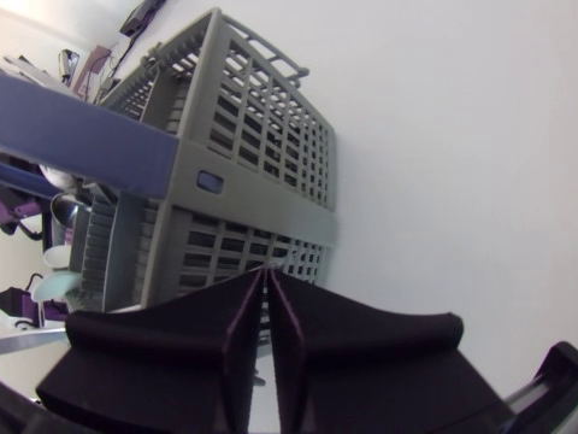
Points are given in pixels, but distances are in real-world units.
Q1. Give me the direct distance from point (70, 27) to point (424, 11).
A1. 223.5 cm

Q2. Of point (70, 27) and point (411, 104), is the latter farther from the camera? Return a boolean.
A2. False

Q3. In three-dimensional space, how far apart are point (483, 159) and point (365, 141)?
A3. 7.7 cm

